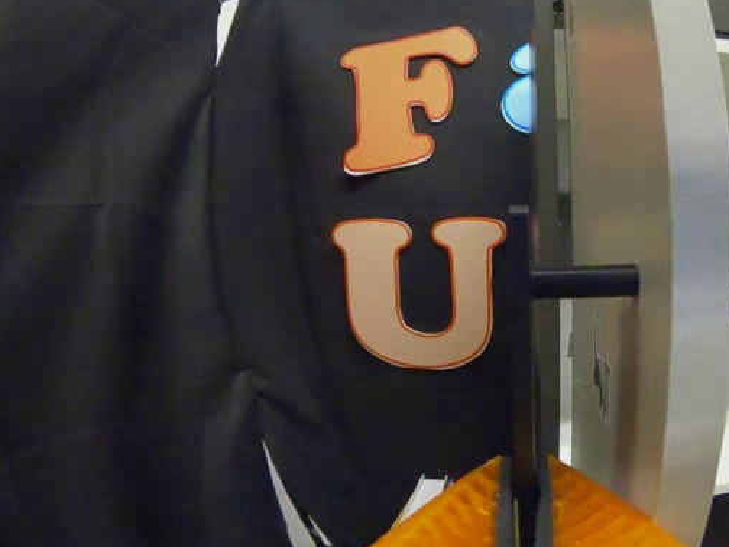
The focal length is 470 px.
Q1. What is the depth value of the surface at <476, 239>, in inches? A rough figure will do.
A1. 32 in

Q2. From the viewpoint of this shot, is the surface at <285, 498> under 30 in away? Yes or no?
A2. no

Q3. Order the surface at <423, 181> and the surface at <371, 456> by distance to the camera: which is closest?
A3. the surface at <423, 181>

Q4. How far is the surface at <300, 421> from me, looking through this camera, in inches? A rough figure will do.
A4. 39 in

